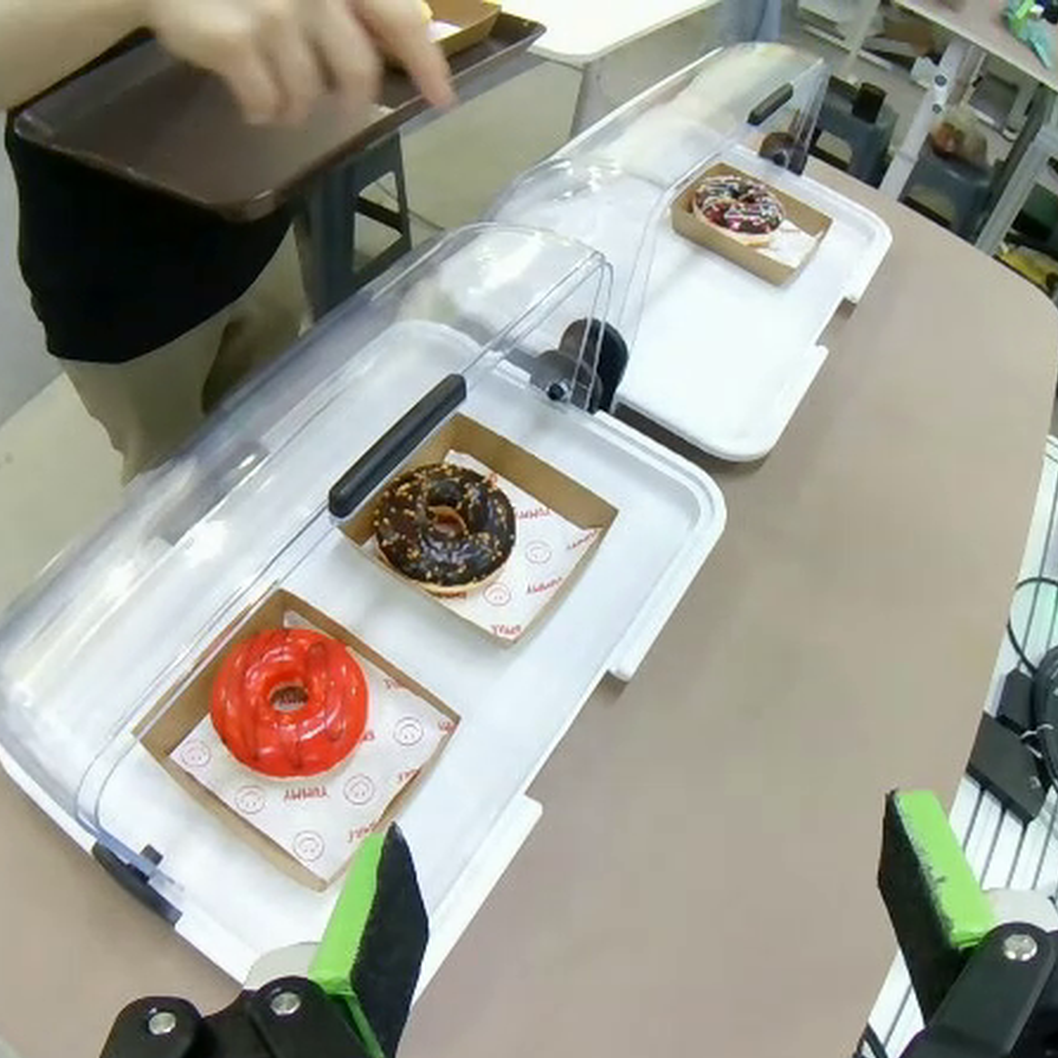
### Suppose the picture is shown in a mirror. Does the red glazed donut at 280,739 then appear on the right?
Yes

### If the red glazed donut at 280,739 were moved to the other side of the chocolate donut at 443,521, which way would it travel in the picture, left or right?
Right

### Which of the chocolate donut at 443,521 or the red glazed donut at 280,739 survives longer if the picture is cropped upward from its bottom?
The chocolate donut

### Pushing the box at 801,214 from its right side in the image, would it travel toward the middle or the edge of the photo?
The middle

